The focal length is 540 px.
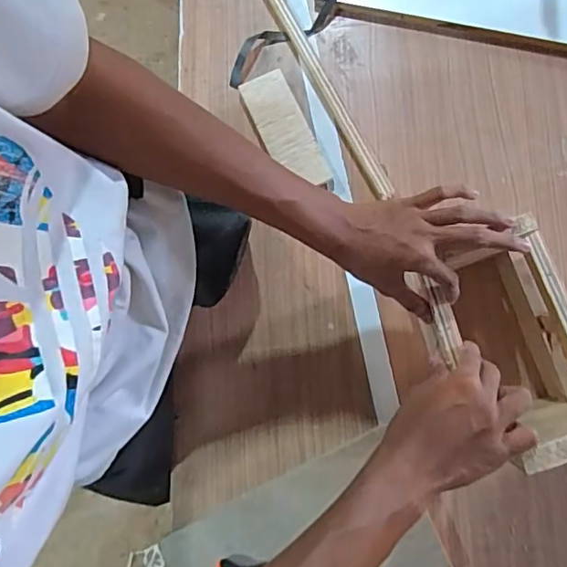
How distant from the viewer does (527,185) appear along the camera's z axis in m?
0.634

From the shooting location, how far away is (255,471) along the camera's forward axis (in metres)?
0.642

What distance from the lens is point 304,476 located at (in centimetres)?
62.4

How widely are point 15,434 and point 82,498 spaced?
1.268 m

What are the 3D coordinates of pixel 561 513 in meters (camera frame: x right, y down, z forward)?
(0.299, 0.238, 0.605)

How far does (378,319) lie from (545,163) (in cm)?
28.4

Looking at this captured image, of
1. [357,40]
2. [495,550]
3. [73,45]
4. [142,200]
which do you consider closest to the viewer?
[73,45]

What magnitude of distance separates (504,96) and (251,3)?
36.1 cm

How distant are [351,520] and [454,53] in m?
0.547

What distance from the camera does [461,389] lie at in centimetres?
44.0

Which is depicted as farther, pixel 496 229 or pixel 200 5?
pixel 200 5

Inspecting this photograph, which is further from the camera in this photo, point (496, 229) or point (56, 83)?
point (496, 229)

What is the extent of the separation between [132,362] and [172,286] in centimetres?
7.1

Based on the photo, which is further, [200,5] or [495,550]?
[200,5]

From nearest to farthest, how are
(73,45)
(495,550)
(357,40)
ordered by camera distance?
1. (73,45)
2. (495,550)
3. (357,40)

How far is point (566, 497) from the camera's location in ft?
1.991

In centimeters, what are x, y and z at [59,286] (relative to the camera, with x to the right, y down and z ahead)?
(-12.9, -0.2, 33.7)

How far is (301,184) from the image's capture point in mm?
461

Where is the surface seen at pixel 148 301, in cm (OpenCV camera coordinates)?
(-11.1, 1.0, 48.0)

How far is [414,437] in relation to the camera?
43.7 centimetres

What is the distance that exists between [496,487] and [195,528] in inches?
12.70

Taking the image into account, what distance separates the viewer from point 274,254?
2.148 ft

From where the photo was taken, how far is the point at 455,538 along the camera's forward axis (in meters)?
0.620
